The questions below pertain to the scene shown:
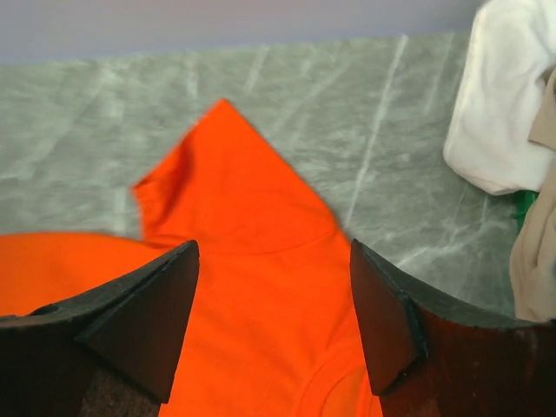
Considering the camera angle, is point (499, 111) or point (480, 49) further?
point (480, 49)

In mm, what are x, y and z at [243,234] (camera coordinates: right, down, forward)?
(-43, 28, 354)

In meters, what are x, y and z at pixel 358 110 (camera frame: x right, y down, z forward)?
(0.076, -0.099, 0.351)

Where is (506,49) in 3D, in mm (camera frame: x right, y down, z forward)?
(180, -128, 275)

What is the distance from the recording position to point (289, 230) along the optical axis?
13.55 inches

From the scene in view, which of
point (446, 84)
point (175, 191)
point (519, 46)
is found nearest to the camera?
point (519, 46)

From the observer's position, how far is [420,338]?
2.75 inches

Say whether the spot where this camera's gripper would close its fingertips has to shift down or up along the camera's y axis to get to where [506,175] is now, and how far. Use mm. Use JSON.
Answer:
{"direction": "up", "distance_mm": 42}

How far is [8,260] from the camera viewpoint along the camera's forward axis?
1.348ft

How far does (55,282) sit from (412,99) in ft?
1.453

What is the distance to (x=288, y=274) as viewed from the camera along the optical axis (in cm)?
33.7

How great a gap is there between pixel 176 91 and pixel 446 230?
32.9 cm

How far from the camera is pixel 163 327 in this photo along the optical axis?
0.107m

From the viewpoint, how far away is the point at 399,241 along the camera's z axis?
324mm

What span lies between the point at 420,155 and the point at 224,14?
0.244 m

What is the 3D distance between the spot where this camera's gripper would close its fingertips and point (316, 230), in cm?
19.1

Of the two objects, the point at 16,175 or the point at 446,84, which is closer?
the point at 446,84

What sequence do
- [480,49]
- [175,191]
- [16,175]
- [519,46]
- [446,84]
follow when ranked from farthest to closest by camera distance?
[16,175] > [175,191] > [446,84] > [480,49] > [519,46]

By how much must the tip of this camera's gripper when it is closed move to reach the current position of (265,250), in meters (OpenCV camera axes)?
(-0.014, 0.026, 0.198)

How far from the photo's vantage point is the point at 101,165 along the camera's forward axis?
0.406m

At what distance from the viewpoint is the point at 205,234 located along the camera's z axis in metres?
0.362

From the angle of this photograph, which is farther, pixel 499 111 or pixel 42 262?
pixel 42 262

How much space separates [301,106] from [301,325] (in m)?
0.223

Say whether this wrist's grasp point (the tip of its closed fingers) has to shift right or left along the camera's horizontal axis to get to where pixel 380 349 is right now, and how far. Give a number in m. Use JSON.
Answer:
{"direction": "right", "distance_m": 0.033}

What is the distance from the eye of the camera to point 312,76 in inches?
14.46

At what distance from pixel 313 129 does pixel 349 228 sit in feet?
0.358

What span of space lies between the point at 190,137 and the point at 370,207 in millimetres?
212
